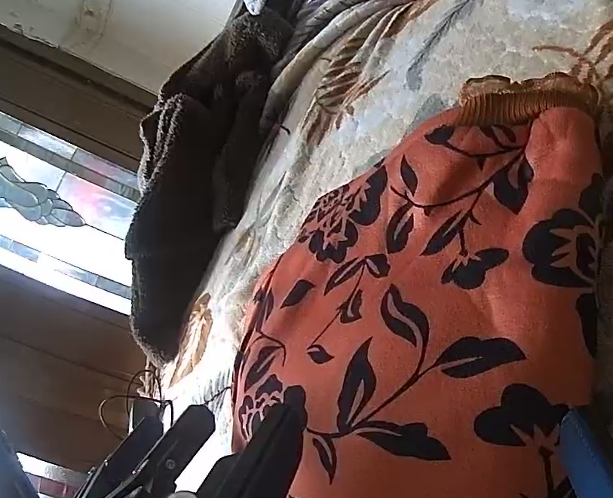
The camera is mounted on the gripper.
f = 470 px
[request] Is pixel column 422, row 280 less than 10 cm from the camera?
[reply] No
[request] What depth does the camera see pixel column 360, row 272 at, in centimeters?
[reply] Around 23.1 cm
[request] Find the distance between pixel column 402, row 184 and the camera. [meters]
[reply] Around 0.214 m
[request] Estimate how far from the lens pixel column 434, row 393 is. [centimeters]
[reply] Around 15.2 cm
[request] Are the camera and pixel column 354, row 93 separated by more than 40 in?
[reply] No
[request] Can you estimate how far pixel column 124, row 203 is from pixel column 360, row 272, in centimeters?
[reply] Around 112.0 cm
